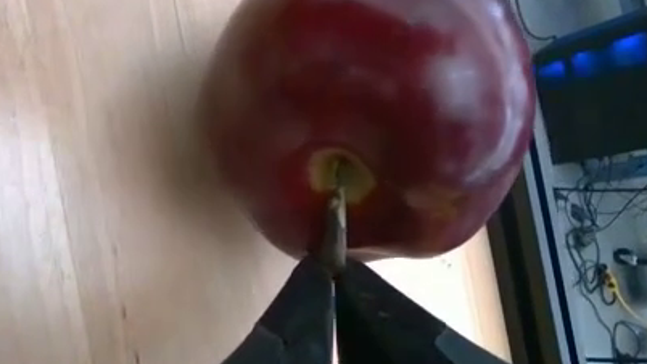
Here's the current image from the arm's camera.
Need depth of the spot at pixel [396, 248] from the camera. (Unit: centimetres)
Somewhere near 10.7 cm.
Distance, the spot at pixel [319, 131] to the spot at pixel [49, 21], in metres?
Straight line: 0.067 m.
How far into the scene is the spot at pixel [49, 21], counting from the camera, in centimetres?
Its depth is about 11.1 cm.
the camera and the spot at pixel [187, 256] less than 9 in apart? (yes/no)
Yes.
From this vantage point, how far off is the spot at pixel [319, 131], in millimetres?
About 98 mm.
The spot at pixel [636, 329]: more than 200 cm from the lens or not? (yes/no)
Yes.
